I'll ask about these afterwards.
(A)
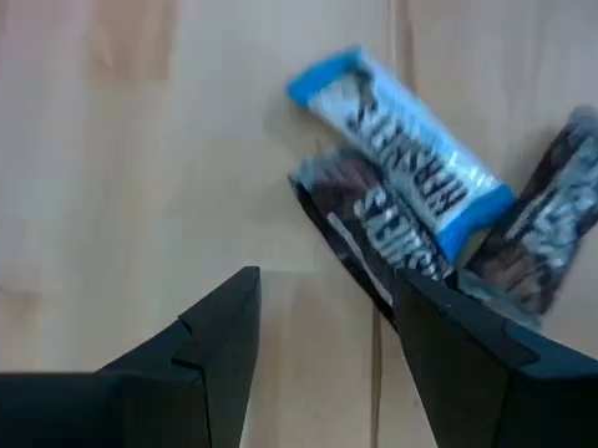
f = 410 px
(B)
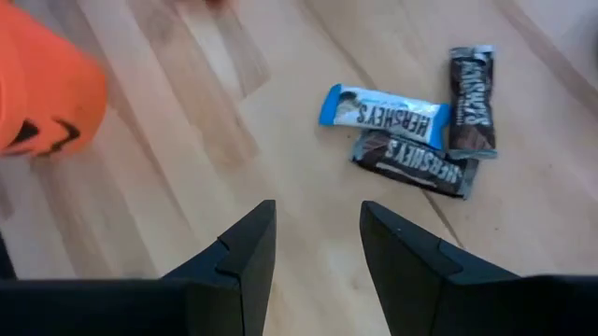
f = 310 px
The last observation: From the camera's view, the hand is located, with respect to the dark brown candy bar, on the left.
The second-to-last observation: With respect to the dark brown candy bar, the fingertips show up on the left side of the frame.
